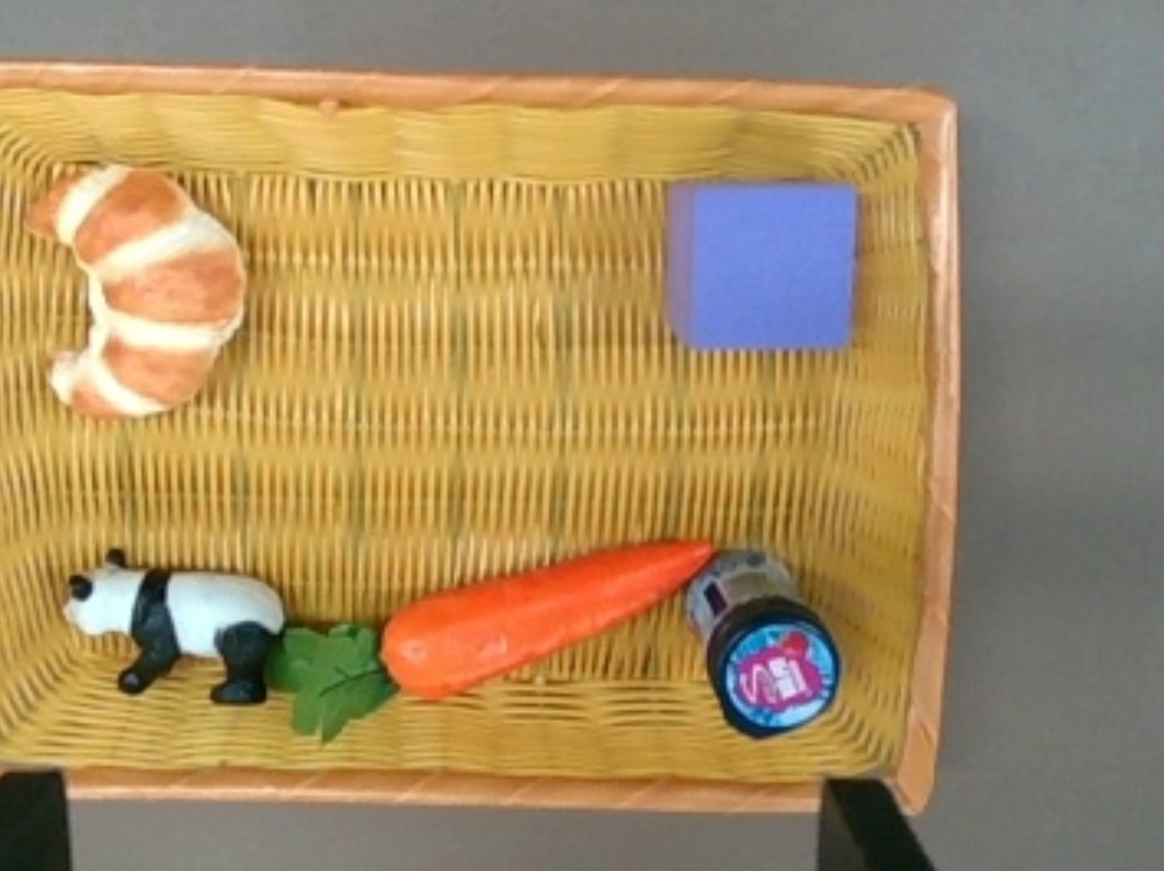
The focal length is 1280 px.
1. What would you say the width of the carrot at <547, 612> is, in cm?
Approximately 3.4 centimeters.
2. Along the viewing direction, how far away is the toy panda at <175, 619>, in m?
Looks like 0.519 meters.
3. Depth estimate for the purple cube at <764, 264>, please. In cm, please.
47.1 centimeters or so.
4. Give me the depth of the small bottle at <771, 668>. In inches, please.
About 18.5 inches from the camera.
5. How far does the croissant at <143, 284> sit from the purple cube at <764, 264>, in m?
~0.233 meters
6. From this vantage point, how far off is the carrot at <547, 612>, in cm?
52.5 centimeters, roughly.
